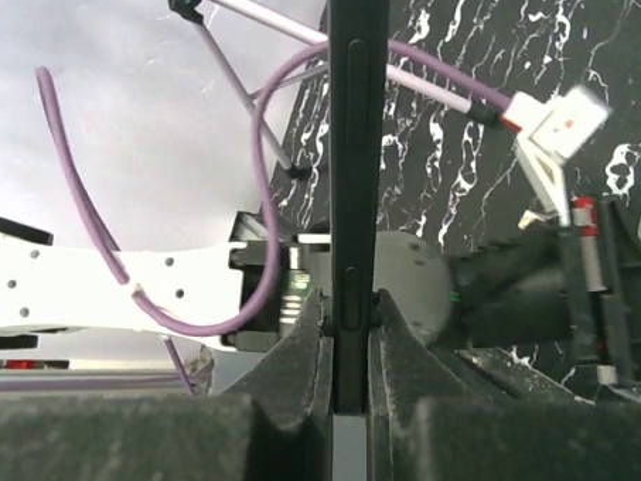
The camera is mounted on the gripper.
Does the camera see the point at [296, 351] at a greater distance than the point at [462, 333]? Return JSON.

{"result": false}

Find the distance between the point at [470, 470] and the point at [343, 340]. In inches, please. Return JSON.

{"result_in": 3.0}

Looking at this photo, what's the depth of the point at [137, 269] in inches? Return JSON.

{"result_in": 13.5}

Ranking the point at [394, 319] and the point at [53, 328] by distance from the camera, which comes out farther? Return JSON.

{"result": "point at [53, 328]"}

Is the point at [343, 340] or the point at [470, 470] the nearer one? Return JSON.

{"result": "point at [470, 470]"}

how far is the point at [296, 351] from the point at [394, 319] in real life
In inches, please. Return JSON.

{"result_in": 1.1}

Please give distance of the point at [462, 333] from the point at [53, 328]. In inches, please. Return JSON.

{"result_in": 10.0}

